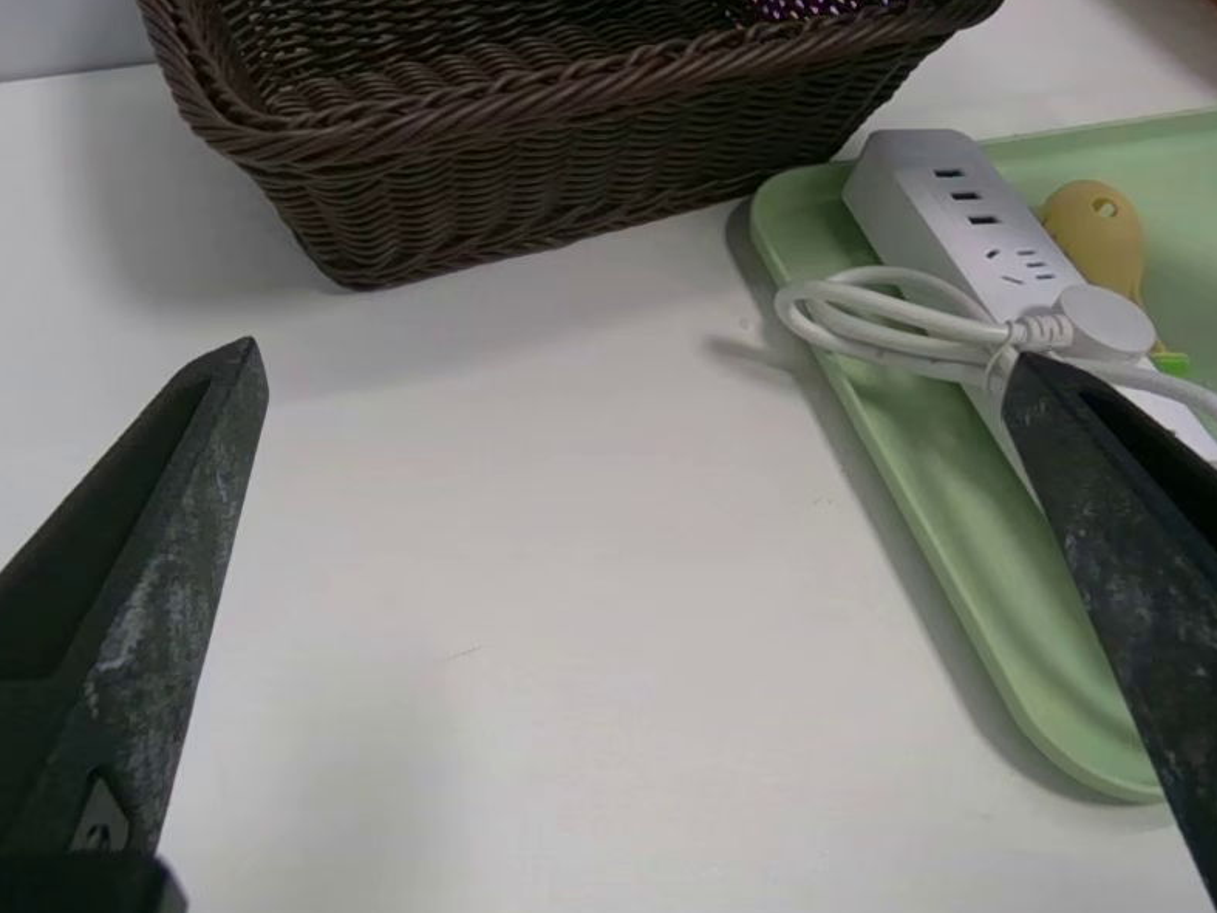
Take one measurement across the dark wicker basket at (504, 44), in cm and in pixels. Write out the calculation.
Actual size ≈ 26.3 cm
Opposite edges: (161, 66), (914, 66)
Size in pixels = 914 - 161 = 753 px
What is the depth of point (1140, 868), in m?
0.26
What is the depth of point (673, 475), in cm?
33.4
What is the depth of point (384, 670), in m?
0.29
